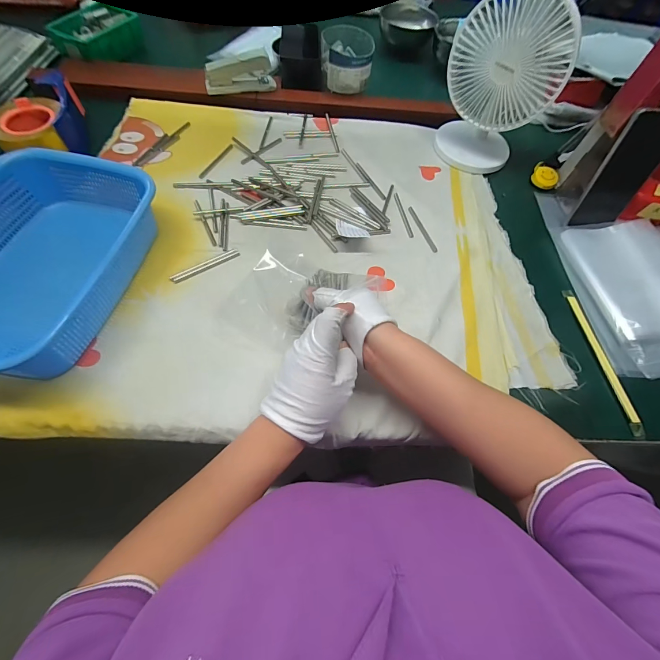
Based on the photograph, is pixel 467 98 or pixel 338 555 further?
pixel 467 98

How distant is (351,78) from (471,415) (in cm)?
61.0

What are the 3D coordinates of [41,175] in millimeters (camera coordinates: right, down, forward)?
(-365, -196, 415)

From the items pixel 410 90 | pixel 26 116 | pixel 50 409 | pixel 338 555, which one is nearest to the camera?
pixel 338 555

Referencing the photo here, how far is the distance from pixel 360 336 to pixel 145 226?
0.304 meters

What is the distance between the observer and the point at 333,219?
1.620 ft

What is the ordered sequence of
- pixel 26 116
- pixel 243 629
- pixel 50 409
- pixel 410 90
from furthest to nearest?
1. pixel 410 90
2. pixel 26 116
3. pixel 50 409
4. pixel 243 629

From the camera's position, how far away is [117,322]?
1.266 feet

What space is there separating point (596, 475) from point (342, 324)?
0.780 ft

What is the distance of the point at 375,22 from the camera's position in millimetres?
780

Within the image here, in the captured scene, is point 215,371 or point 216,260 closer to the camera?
point 215,371

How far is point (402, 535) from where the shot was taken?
22.2 centimetres

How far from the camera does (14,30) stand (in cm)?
59.1

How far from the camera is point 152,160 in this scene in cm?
52.3

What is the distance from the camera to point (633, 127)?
1.387 ft

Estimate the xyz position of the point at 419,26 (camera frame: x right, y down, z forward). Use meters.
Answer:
(0.200, -0.679, 0.735)

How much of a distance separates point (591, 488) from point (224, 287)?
41.6 centimetres

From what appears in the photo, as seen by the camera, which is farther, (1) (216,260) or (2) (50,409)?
(1) (216,260)

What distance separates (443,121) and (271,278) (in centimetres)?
45.9

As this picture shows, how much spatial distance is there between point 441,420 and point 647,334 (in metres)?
0.336

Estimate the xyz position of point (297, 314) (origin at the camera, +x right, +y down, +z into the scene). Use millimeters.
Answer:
(-38, -19, 382)

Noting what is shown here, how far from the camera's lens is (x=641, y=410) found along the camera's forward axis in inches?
17.67

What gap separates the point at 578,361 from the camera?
41.7 centimetres
